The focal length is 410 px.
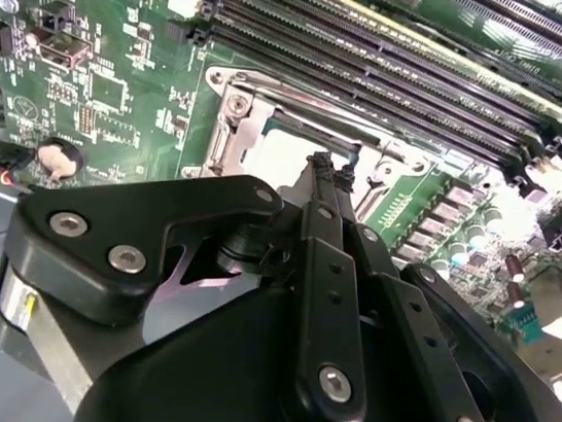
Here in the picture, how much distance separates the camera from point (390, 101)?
16.0 cm

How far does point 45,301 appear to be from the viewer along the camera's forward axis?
0.070 meters

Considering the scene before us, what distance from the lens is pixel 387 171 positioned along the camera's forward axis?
17.8cm

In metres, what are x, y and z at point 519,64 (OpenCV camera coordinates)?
(0.085, -0.052, 0.143)

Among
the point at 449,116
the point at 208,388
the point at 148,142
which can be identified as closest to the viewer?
the point at 208,388

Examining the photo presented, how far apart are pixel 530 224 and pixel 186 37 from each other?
17.0 centimetres

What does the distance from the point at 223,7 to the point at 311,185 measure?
0.071 m

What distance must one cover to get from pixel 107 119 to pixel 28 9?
0.052m

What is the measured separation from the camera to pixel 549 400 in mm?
85

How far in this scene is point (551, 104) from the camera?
141 mm

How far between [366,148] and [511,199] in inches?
2.80

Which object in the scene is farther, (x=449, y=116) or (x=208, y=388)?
(x=449, y=116)

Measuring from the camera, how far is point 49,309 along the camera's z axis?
0.070 metres

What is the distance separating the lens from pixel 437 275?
0.402 feet

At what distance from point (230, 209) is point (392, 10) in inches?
3.67

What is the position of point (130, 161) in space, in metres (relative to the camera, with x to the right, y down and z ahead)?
(-0.076, -0.025, 0.209)

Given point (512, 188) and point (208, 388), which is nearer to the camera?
point (208, 388)

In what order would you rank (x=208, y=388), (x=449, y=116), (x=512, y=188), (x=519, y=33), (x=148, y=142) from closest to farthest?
(x=208, y=388), (x=519, y=33), (x=449, y=116), (x=512, y=188), (x=148, y=142)

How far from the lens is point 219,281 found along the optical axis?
10.7 centimetres

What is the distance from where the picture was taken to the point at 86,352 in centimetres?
6.6

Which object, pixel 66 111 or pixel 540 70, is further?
pixel 66 111

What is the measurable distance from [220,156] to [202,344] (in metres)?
0.131

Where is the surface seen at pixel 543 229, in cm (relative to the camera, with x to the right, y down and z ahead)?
(12.3, 0.8, 18.7)
